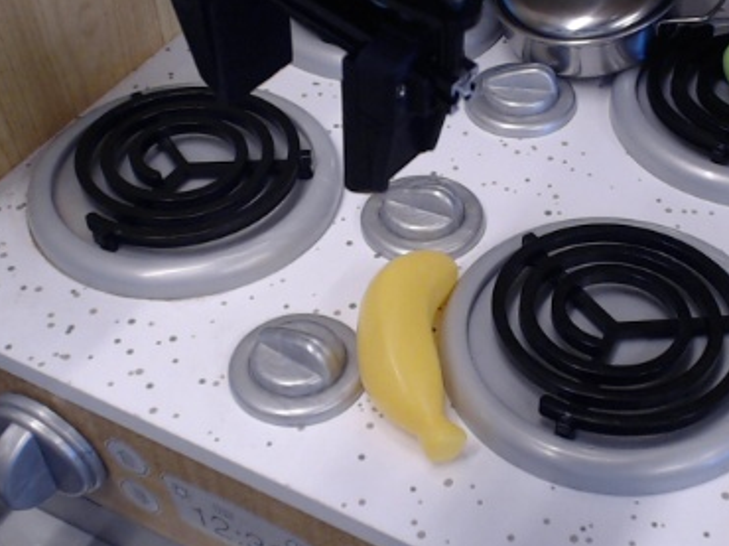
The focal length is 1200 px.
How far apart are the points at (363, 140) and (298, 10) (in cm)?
3.6
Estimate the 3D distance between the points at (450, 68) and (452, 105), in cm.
0.9
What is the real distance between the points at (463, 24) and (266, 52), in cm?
9.8
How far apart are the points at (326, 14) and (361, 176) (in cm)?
4.2
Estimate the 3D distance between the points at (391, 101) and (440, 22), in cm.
2.6
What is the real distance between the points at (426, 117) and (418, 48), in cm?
3.8
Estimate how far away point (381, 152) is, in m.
0.291
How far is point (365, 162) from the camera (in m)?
0.297
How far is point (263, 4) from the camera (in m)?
0.325
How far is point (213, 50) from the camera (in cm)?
31.9
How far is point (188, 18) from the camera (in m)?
0.311
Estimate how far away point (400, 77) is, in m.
0.273
